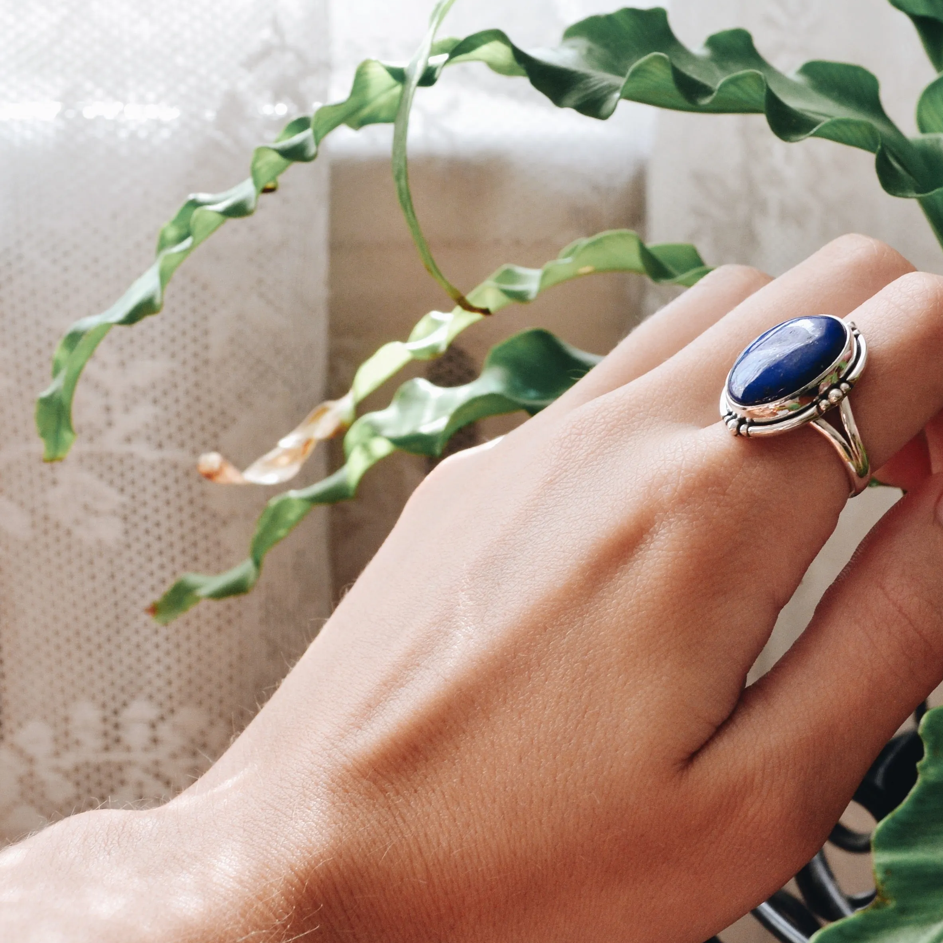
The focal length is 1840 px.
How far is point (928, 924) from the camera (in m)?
0.203
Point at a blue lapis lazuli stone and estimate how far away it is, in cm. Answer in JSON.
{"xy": [786, 359], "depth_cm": 24.9}
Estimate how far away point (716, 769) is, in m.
0.243
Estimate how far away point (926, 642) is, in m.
0.250
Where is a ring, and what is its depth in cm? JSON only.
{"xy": [801, 387], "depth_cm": 24.8}
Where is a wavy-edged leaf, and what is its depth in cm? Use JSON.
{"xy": [788, 113], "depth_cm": 26.1}
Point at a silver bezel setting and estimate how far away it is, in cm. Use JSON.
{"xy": [814, 409], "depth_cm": 24.9}
